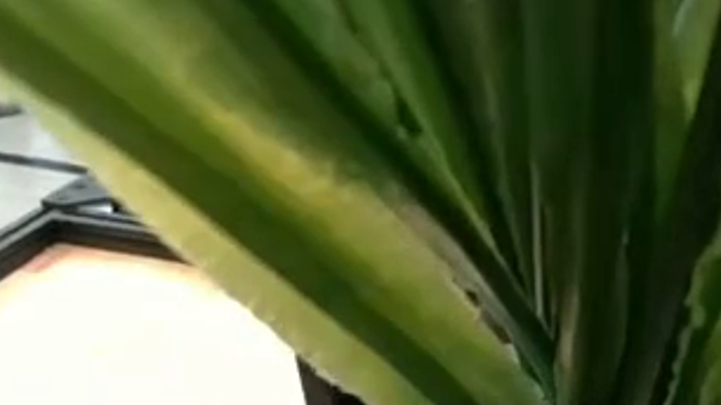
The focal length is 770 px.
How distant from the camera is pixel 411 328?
0.220 ft

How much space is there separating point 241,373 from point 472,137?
1.322 ft

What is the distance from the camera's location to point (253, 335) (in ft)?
1.58

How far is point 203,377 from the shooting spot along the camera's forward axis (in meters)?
0.44

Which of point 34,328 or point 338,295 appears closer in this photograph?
point 338,295

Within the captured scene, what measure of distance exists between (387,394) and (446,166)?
21 mm

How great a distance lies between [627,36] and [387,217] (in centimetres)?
2.5

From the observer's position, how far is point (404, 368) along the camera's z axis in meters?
0.07

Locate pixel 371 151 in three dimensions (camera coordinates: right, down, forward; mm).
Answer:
(1, -4, 66)

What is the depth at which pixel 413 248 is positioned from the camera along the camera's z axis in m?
0.07

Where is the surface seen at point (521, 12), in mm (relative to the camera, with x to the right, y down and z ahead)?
(13, -16, 63)

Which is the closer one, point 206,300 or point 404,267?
point 404,267

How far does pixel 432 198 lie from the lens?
67mm

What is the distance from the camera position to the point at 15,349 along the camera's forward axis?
1.560 ft

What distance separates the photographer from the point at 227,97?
0.06 meters

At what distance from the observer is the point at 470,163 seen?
67mm

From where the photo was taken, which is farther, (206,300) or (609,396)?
(206,300)

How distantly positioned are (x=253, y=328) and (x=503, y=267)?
43.3 centimetres

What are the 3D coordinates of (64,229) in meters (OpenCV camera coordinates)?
(-0.207, 0.021, 0.596)
